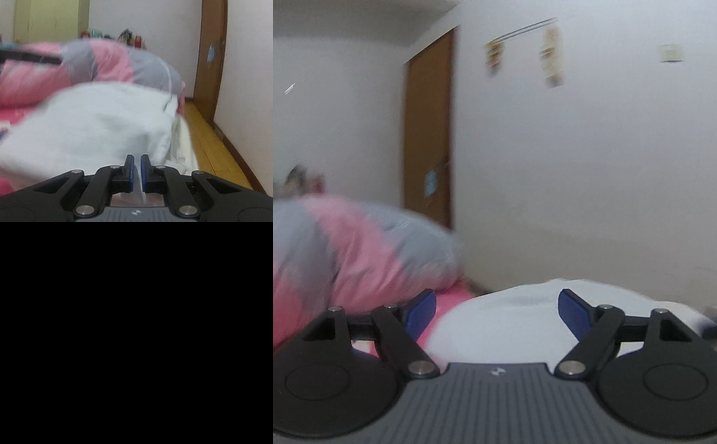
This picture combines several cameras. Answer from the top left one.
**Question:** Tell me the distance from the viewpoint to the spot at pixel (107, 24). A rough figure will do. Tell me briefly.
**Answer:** Maybe 2.3 metres.

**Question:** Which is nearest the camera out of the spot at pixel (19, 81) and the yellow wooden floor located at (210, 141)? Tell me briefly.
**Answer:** The spot at pixel (19, 81), by the look of it.

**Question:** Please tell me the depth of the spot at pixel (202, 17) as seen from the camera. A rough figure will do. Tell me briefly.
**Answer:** That's 2.1 metres.

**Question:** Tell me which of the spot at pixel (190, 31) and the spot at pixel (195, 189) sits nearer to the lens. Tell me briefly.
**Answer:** The closer one is the spot at pixel (195, 189).

